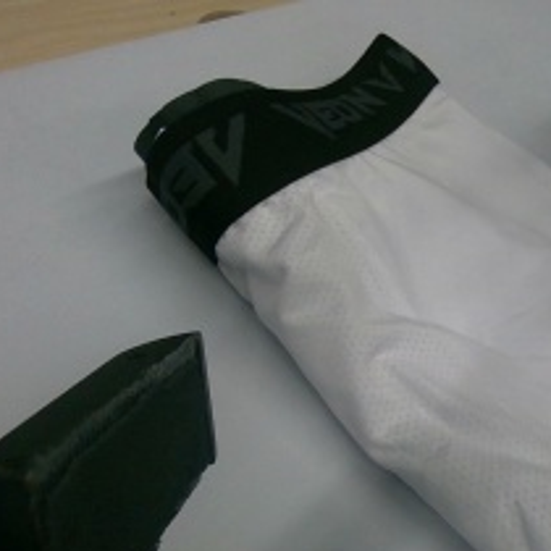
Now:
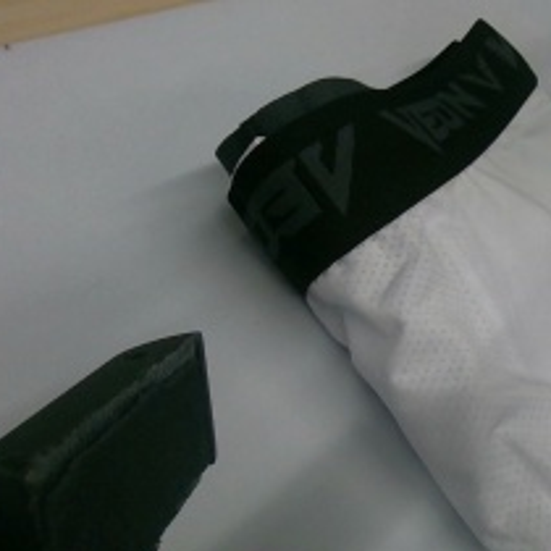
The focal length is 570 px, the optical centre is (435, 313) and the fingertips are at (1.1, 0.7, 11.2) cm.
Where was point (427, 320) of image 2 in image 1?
[310, 266]
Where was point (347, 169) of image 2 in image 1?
[238, 148]
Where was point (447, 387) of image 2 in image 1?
[328, 320]
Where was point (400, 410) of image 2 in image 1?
[291, 345]
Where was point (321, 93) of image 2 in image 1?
[215, 90]
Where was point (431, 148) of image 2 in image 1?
[323, 133]
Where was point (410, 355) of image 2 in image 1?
[296, 296]
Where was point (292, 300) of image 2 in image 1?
[208, 269]
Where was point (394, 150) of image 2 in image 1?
[284, 134]
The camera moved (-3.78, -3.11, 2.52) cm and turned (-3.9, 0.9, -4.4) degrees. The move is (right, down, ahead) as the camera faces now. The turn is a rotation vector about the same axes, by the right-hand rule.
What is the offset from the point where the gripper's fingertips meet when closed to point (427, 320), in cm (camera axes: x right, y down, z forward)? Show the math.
Match in image 1: (310, 266)
Lens distortion: small
Corrected for the turn = (310, 266) rotated by (3.9, -0.9, 4.4) degrees = (305, 217)
Parallax in x = 305 - 427 = -122 px
Pixels from centre = 305 - 435 = -130 px
Depth = (focal length * move right - pixels from centre * move ahead) / parallax = (570 * (-3.78) - (-130) * 2.52) / (-122) = (-2154.6 - (-327.6)) / (-122) = -1827 / (-122) = 15.0 cm
Right of the camera = (x - centre x) * depth / focal length = (427 - 435) * 15.0 / 570 = -0.2 cm
Down from the camera = (y - centre y) * depth / focal length = (320 - 313) * 15.0 / 570 = 0.2 cm
Offset = (right, down, depth) - fingertips = (-0.2, 0.2, 15.0) - (1.1, 0.7, 11.2) = (-1.3, -0.5, 3.8) cm
Would the fingertips close on that exact spot? no
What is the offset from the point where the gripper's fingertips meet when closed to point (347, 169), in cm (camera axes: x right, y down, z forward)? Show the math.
Match in image 1: (238, 148)
Lens distortion: small
Corrected for the turn = (238, 148) rotated by (3.9, -0.9, 4.4) degrees = (238, 88)
Parallax in x = 238 - 347 = -109 px
Pixels from centre = 238 - 435 = -197 px
Depth = (focal length * move right - pixels from centre * move ahead) / parallax = (570 * (-3.78) - (-197) * 2.52) / (-109) = (-2154.6 - (-496.44)) / (-109) = -1658.16 / (-109) = 15.2 cm
Right of the camera = (x - centre x) * depth / focal length = (347 - 435) * 15.2 / 570 = -2.3 cm
Down from the camera = (y - centre y) * depth / focal length = (169 - 313) * 15.2 / 570 = -3.8 cm
Offset = (right, down, depth) - fingertips = (-2.3, -3.8, 15.2) - (1.1, 0.7, 11.2) = (-3.4, -4.5, 4.0) cm
Would the fingertips close on that exact spot? no
